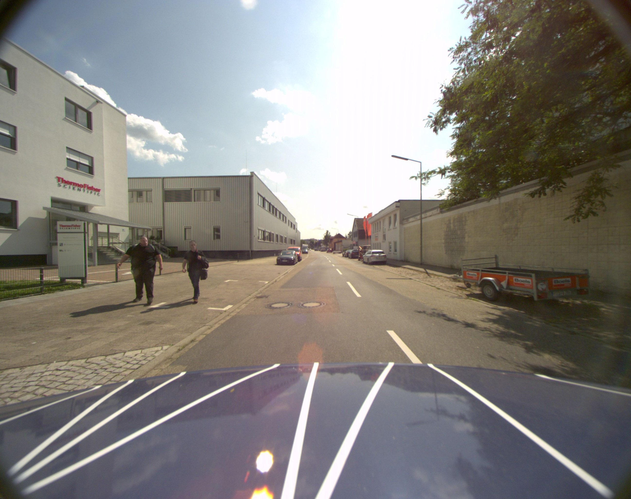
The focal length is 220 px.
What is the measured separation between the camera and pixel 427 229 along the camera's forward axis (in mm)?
17813

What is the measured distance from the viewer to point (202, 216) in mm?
27925

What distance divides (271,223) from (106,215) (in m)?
20.1

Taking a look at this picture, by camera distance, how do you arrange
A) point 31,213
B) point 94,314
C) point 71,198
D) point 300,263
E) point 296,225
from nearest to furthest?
point 94,314 < point 31,213 < point 71,198 < point 300,263 < point 296,225

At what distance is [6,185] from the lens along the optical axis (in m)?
13.0

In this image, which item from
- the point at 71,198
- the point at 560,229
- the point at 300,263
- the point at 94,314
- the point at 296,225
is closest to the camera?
the point at 94,314

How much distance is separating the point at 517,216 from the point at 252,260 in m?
24.2

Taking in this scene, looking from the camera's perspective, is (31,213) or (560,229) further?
(31,213)

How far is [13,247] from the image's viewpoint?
43.4 ft

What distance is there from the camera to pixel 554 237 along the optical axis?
7951 millimetres

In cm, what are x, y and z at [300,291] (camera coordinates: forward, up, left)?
(907, -159, 66)

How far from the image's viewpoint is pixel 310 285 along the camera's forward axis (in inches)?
391

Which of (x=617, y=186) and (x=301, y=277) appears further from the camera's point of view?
(x=301, y=277)

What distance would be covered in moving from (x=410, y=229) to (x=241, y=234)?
19.5 m

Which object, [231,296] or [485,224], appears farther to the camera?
[485,224]

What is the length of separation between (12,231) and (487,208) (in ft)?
88.0

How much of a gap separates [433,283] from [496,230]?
393 centimetres

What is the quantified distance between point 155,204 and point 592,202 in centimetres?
3588

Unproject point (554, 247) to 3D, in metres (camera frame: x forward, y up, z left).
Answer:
(7.96, 0.16, -8.53)

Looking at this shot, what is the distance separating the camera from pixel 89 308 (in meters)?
5.99

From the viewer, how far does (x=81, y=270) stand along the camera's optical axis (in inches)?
328

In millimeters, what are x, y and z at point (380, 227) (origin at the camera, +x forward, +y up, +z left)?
(30897, 3404, -8940)

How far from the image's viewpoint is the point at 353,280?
1131 centimetres
